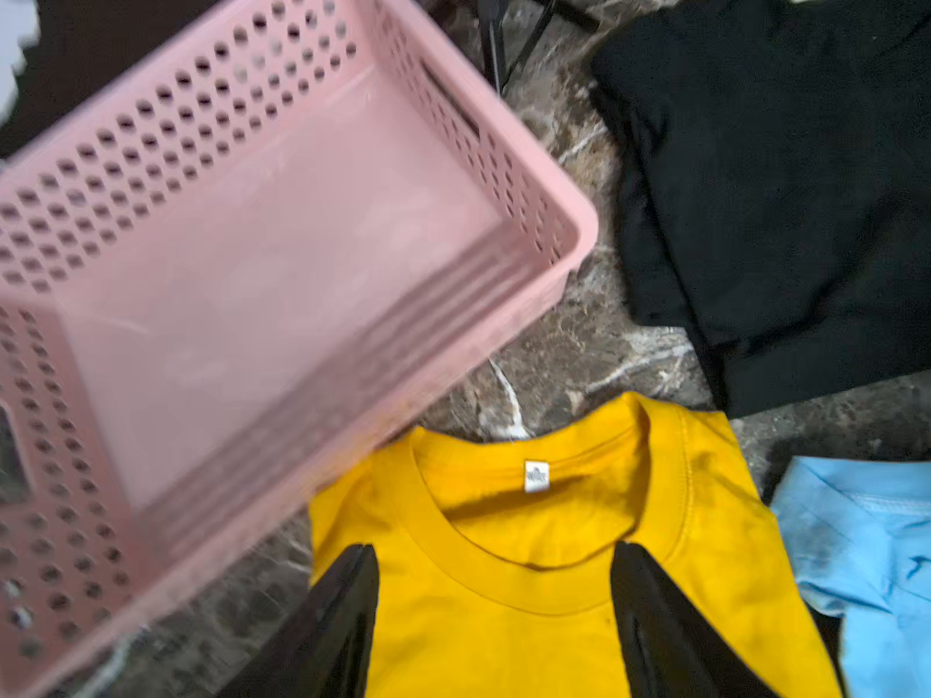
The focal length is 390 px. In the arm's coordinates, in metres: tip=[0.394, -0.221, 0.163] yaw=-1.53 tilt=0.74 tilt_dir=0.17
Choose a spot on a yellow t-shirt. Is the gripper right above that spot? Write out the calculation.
Yellow t-shirt: pixel (496, 612)
Going straight down, the gripper lands at: (522, 498)
Error right in the image ≈ -0.015 m
Error up in the image ≈ -0.053 m
Image right, in the arm's axes = (cos(yaw), sin(yaw)) = (cos(-1.53), sin(-1.53)) = (0.041, -0.999)
Image up, in the arm's axes = (-sin(yaw), cos(yaw)) = (0.999, 0.041)
Move = error right · image right + error up · image up = -0.015 · (0.041, -0.999) + (-0.053) · (0.999, 0.041) = (-0.054, 0.013) m
Goal = tip + move = (0.394, -0.221) + (-0.054, 0.013) = (0.340, -0.208) m
Distance to move = √((-0.054)² + 0.013²) = 0.056 m
Lined up (within 0.02 m)? 0.056 ≥ 0.02, so no
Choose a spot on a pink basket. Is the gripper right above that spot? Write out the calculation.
Pink basket: pixel (244, 263)
Going straight down, the gripper lands at: (522, 498)
Error right in the image ≈ -0.204 m
Error up in the image ≈ 0.152 m
Image right, in the arm's axes = (cos(yaw), sin(yaw)) = (cos(-1.53), sin(-1.53)) = (0.041, -0.999)
Image up, in the arm's axes = (-sin(yaw), cos(yaw)) = (0.999, 0.041)
Move = error right · image right + error up · image up = -0.204 · (0.041, -0.999) + 0.152 · (0.999, 0.041) = (0.143, 0.210) m
Goal = tip + move = (0.394, -0.221) + (0.143, 0.210) = (0.537, -0.011) m
Distance to move = √(0.143² + 0.210²) = 0.254 m
Lined up (within 0.02 m)? 0.254 ≥ 0.02, so no
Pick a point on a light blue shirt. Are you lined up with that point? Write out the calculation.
Light blue shirt: pixel (919, 554)
Going straight down, the gripper lands at: (522, 498)
Error right in the image ≈ 0.186 m
Error up in the image ≈ -0.021 m
Image right, in the arm's axes = (cos(yaw), sin(yaw)) = (cos(-1.53), sin(-1.53)) = (0.041, -0.999)
Image up, in the arm's axes = (-sin(yaw), cos(yaw)) = (0.999, 0.041)
Move = error right · image right + error up · image up = 0.186 · (0.041, -0.999) + (-0.021) · (0.999, 0.041) = (-0.013, -0.187) m
Goal = tip + move = (0.394, -0.221) + (-0.013, -0.187) = (0.381, -0.408) m
Distance to move = √((-0.013)² + (-0.187)²) = 0.187 m
Lined up (within 0.02 m)? 0.187 ≥ 0.02, so no
